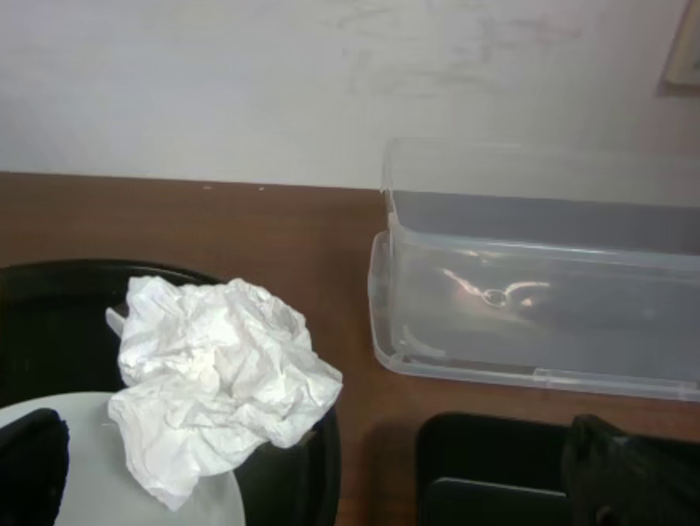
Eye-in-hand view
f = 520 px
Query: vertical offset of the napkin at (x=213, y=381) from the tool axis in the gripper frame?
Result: 10.9 cm down
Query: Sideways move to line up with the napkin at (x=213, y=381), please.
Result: 5.4 cm left
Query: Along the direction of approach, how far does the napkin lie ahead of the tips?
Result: about 15.1 cm
